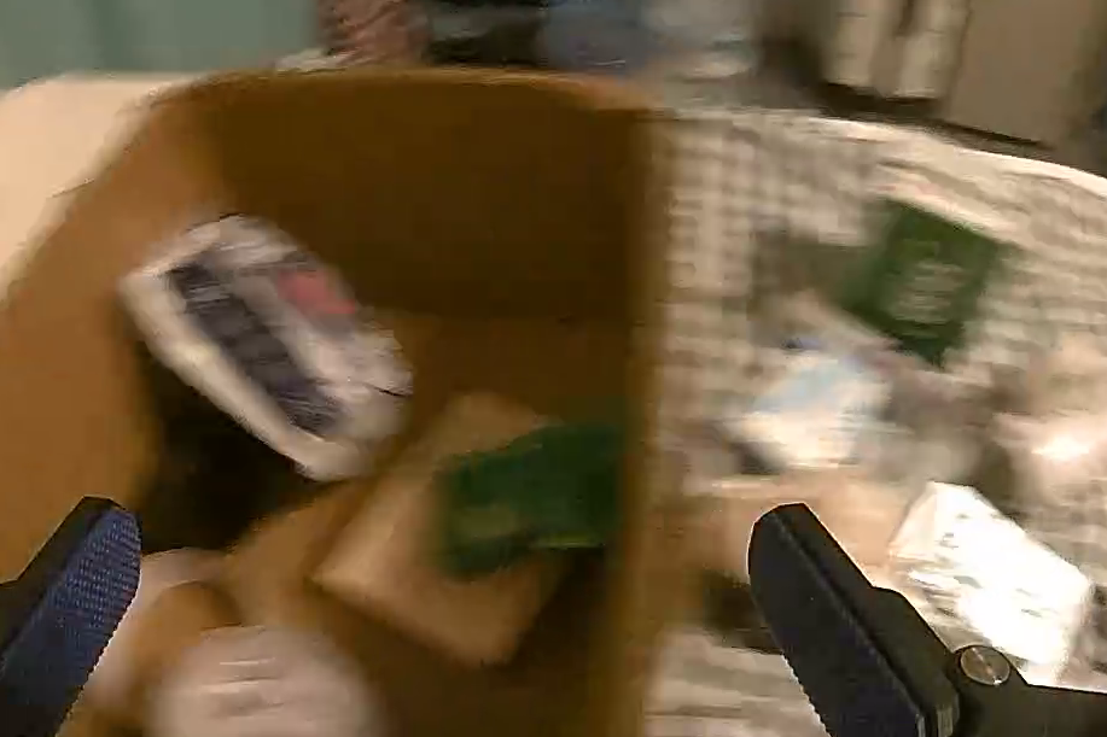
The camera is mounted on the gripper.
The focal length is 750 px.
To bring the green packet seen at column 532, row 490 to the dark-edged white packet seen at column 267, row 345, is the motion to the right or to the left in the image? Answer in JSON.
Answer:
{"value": "left"}
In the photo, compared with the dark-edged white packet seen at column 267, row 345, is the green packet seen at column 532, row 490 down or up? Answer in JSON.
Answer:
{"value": "down"}
